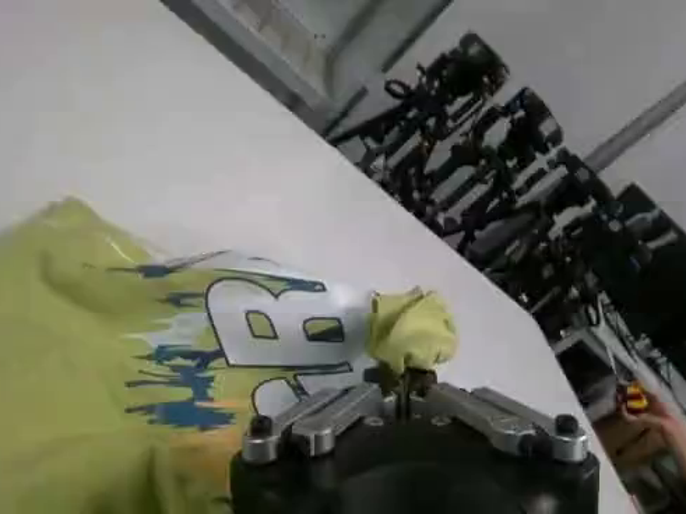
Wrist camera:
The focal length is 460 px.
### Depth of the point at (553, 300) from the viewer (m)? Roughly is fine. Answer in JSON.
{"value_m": 1.52}

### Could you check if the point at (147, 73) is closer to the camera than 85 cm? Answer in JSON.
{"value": true}

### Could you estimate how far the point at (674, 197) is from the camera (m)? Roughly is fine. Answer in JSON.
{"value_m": 1.94}

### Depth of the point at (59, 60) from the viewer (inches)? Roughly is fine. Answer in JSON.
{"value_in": 13}

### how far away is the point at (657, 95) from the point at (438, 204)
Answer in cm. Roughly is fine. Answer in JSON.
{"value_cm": 109}

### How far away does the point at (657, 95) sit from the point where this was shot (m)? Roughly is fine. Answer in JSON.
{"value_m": 1.68}

